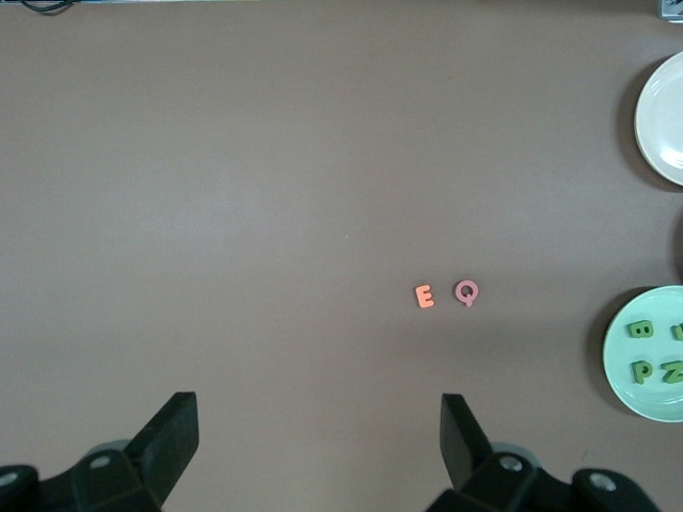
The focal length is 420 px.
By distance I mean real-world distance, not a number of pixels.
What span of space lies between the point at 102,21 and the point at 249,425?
0.643 metres

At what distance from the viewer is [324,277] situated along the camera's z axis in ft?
2.032

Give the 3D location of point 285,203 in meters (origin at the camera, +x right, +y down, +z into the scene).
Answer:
(-0.088, -0.085, 0.615)

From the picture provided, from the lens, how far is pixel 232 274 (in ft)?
2.038

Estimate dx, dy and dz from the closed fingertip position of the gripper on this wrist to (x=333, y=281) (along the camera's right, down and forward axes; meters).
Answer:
(-0.007, -0.032, 0.455)

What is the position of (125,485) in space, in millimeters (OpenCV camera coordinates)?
(-50, 51, 92)

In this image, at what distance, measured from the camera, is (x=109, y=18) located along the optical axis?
0.608 metres

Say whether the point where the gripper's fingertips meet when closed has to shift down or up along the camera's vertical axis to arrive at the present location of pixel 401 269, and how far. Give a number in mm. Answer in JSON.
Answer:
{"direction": "up", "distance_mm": 49}

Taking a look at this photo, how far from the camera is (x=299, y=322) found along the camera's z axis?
62.3 cm

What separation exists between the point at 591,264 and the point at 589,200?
9.5 cm

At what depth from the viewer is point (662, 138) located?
0.594 meters

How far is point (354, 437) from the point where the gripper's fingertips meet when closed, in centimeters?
51.1

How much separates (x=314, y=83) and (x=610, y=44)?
43.7 cm

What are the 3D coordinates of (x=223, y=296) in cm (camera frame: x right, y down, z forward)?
(-18.3, 5.3, 62.3)

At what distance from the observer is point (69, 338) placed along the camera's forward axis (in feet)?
2.065

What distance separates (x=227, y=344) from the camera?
62.6cm

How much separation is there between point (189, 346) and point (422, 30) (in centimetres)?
58.4

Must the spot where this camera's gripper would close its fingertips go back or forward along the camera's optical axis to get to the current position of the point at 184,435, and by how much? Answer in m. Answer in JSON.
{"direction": "back", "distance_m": 0.025}

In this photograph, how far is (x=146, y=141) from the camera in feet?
2.016

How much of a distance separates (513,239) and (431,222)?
4.92 inches

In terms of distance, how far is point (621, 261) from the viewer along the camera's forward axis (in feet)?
2.007

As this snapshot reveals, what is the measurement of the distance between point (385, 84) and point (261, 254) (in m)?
0.310
